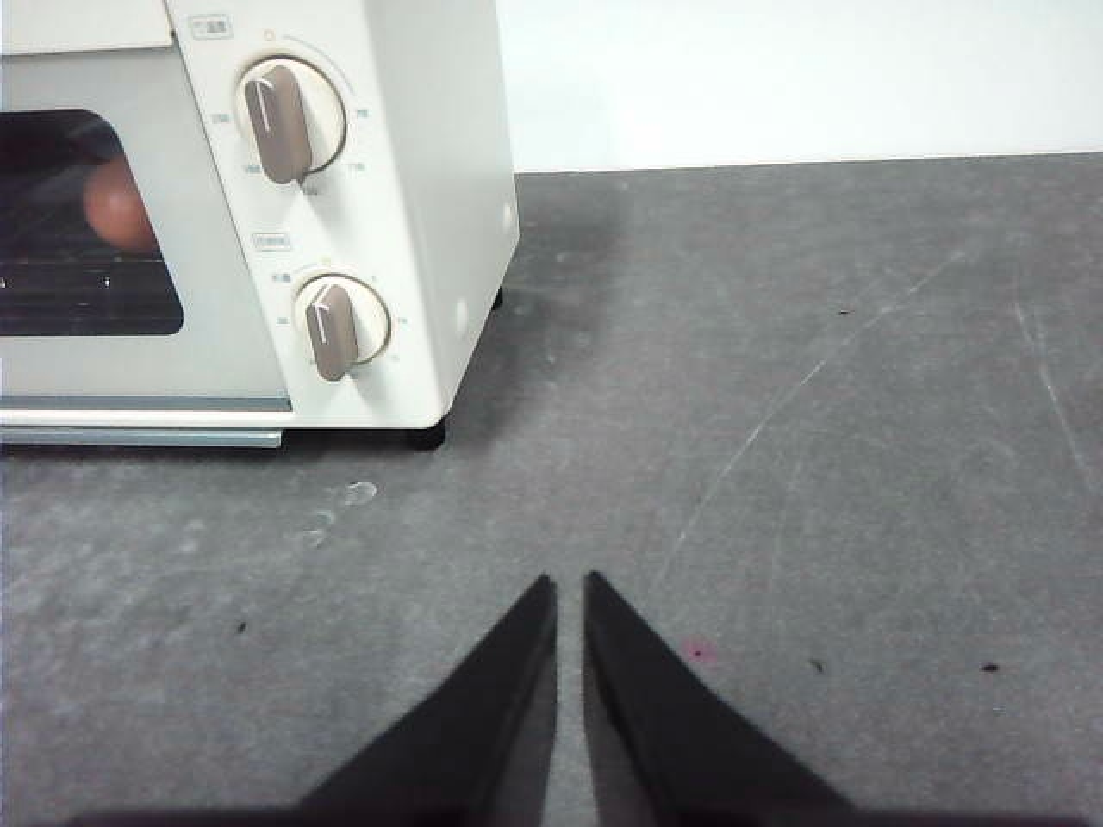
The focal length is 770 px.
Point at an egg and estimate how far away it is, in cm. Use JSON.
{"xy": [116, 214], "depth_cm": 28.6}
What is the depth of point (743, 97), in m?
0.648
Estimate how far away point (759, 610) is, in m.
0.266
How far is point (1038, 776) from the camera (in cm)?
21.2
